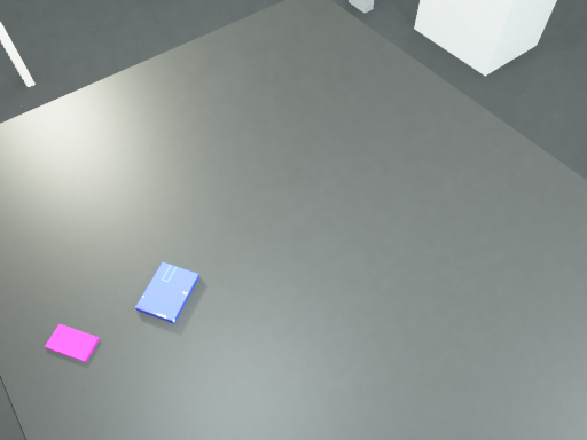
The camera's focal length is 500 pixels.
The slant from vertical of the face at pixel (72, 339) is 90 deg.
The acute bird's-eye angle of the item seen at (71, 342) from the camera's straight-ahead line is 70 deg.
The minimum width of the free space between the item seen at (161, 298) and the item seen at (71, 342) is 59 millimeters.
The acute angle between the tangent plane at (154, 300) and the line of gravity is 90 deg.
